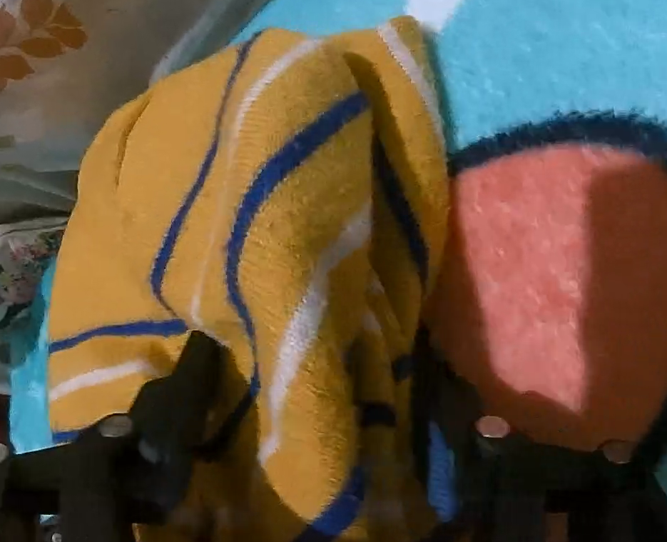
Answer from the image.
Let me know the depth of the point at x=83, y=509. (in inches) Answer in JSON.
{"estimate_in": 2.1}
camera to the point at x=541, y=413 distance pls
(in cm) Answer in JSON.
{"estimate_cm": 9.6}
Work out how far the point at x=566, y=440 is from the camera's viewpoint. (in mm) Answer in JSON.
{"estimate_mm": 91}
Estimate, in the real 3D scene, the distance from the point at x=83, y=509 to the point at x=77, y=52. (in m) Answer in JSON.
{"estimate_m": 0.210}
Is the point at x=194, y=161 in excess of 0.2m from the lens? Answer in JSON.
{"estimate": false}
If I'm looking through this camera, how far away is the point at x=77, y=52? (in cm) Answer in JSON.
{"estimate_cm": 17.4}
